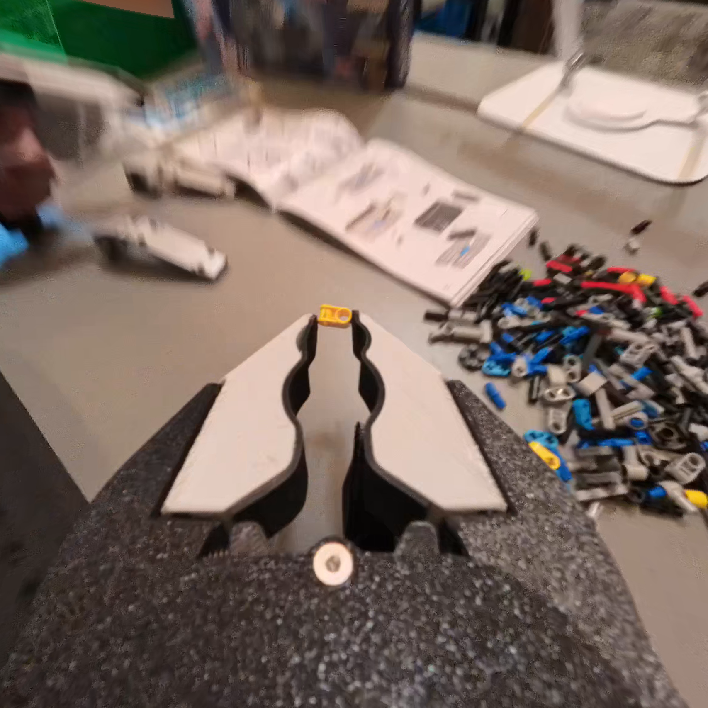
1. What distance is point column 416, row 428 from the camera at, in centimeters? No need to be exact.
8 cm
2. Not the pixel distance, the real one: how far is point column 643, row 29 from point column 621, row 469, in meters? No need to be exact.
3.47 m
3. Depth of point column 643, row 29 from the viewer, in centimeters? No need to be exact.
225 cm
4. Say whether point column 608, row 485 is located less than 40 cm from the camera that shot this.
Yep
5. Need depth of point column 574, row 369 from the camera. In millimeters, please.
197 mm
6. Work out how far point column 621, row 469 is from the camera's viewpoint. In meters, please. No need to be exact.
0.17 m
